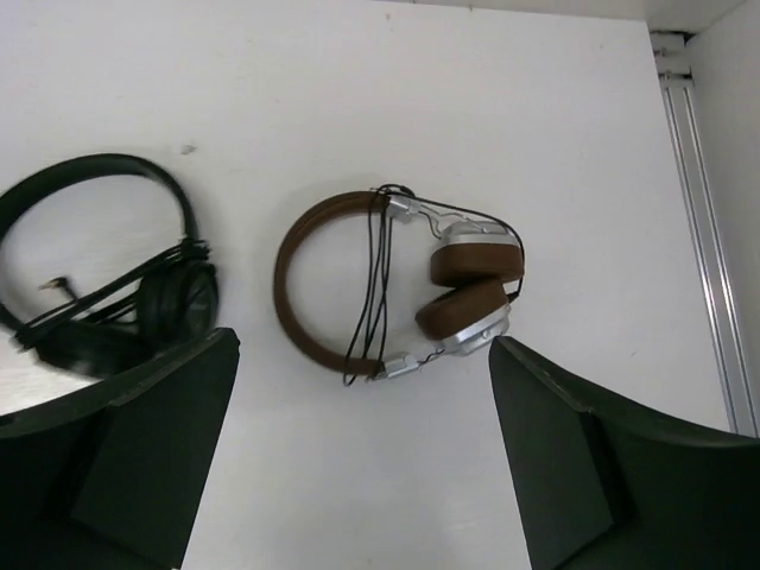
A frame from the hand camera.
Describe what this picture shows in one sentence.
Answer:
A brown-and-silver pair of headphones and a black pair lie on a white surface, with two dark gripper fingers reaching in from the bottom of the view.
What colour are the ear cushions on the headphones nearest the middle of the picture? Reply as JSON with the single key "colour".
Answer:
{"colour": "brown"}
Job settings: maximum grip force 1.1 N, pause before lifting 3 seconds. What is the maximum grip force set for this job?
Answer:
The maximum grip force is 1.1 N.
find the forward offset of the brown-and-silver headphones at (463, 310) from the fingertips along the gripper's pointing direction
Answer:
5.1 inches
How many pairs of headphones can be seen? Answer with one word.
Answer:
Two
